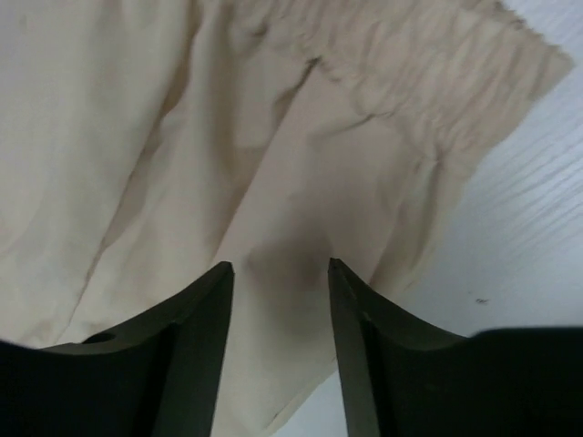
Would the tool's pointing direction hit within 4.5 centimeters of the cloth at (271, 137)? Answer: yes
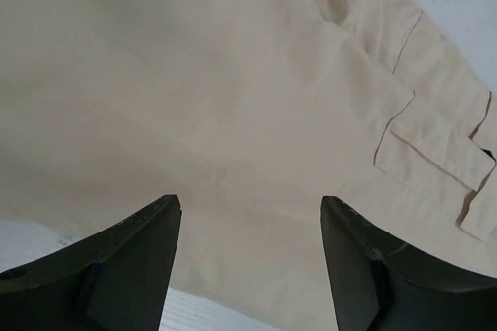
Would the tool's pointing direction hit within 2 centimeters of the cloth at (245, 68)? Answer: no
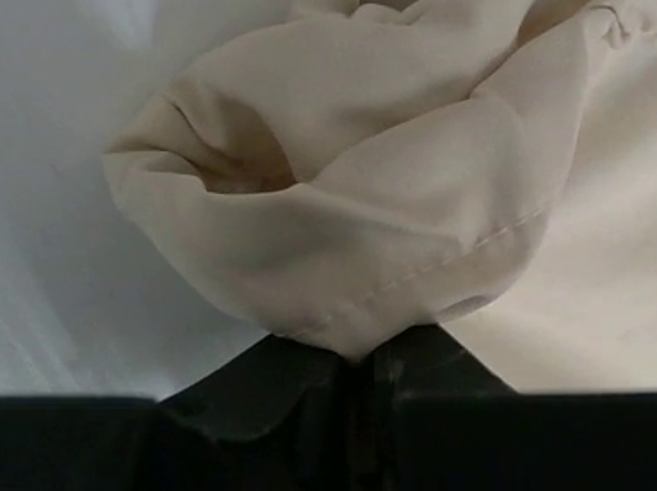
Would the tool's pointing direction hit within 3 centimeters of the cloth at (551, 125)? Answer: no
